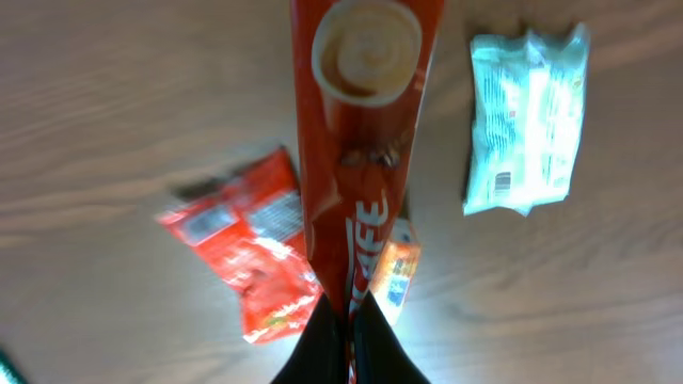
### How long is the pale green packet at [529, 68], as best you can tell in inches?
Roughly 5.6 in at its longest.

